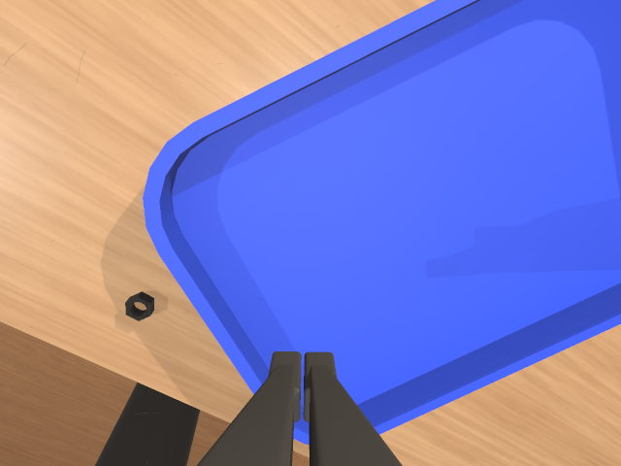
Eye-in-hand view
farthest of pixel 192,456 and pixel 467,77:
Pixel 192,456.
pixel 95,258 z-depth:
184 millimetres.
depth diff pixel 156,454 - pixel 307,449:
105 millimetres.
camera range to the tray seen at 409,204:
191 millimetres.
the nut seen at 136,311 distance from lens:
192 millimetres.
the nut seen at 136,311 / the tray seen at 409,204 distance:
162 millimetres.
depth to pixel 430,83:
173 millimetres.
